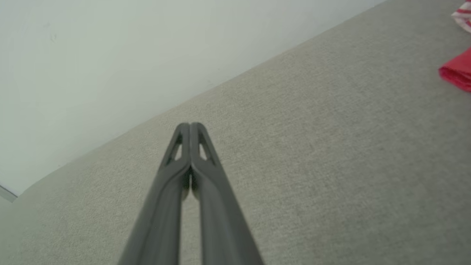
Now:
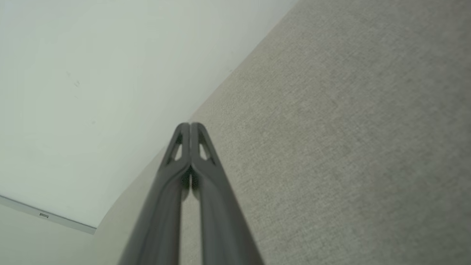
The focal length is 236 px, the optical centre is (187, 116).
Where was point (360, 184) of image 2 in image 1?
[318, 225]
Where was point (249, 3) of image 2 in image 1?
[251, 30]
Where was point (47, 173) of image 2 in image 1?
out of view
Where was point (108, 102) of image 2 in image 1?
[79, 69]
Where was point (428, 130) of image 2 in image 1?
[388, 195]
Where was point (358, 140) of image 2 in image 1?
[325, 185]
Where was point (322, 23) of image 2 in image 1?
[316, 74]
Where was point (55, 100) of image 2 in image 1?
[22, 46]
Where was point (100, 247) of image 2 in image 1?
[18, 218]
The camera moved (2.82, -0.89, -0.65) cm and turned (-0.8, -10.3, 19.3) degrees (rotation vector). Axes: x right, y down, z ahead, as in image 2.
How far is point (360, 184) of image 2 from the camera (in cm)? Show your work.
Match in image 1: (318, 225)
Lens distortion: small
Corrected for the turn = (318, 225) rotated by (0.8, 10.3, -19.3) degrees = (413, 173)
Disparity in x = 413 - 360 = 53 px
Pixels from centre = 413 - 187 = 226 px
Depth = (focal length * move right - pixels from centre * move ahead) / disparity = (236 * 2.82 - 226 * (-0.65)) / 53 = (665.52 - (-146.9)) / 53 = 812.42 / 53 = 15.3 cm
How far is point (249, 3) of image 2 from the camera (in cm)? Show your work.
Match in image 1: (251, 30)
Lens distortion: small
Corrected for the turn = (251, 30) rotated by (0.8, 10.3, -19.3) degrees = (263, -3)
Disparity in x = 263 - 249 = 14 px
Pixels from centre = 263 - 187 = 76 px
Depth = (focal length * move right - pixels from centre * move ahead) / disparity = (236 * 2.82 - 76 * (-0.65)) / 14 = (665.52 - (-49.4)) / 14 = 714.92 / 14 = 51.1 cm
